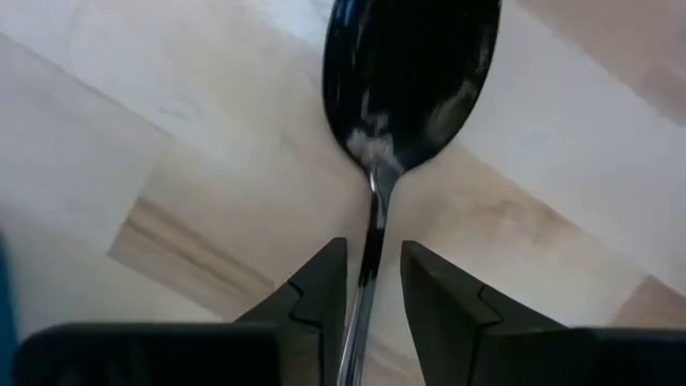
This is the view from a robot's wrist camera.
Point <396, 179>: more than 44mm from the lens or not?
yes

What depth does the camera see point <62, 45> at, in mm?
Roughly 98mm.

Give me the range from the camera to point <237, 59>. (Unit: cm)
The depth is 10.1cm.

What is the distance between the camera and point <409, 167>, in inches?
Point <409, 167> sits about 4.2in away.

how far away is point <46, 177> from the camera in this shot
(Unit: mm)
About 103mm.

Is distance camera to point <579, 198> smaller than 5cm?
no

